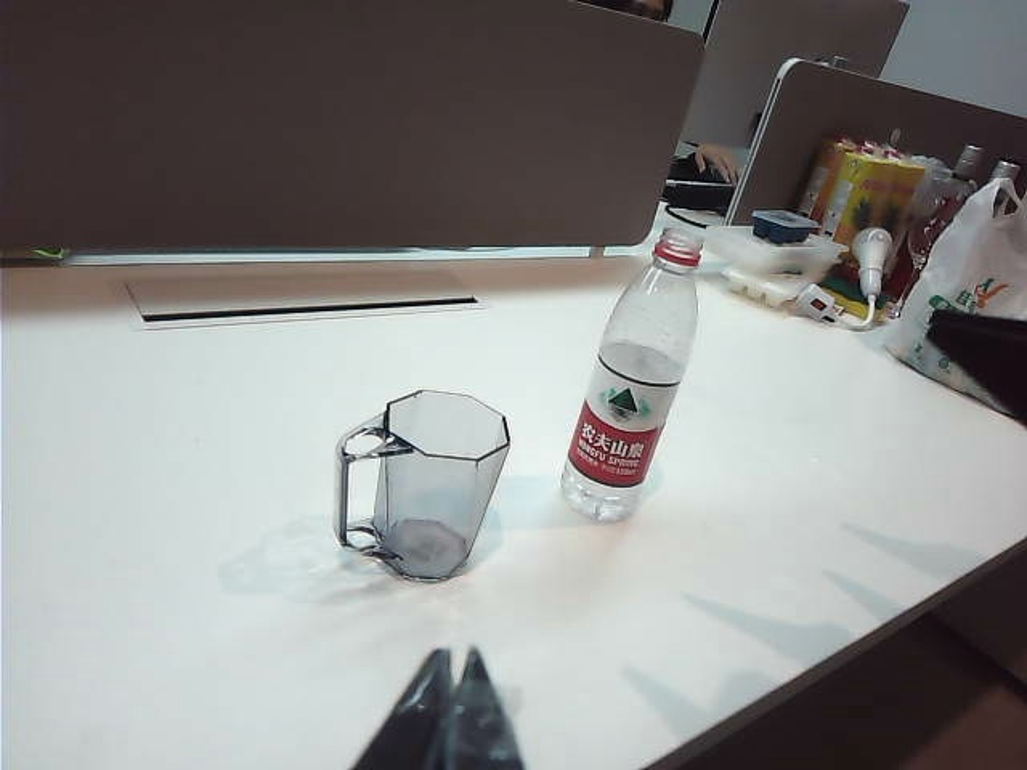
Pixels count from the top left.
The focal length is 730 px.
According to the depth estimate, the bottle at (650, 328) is 50 cm from the camera.
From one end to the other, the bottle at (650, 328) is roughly 23 cm.
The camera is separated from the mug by 48 cm.
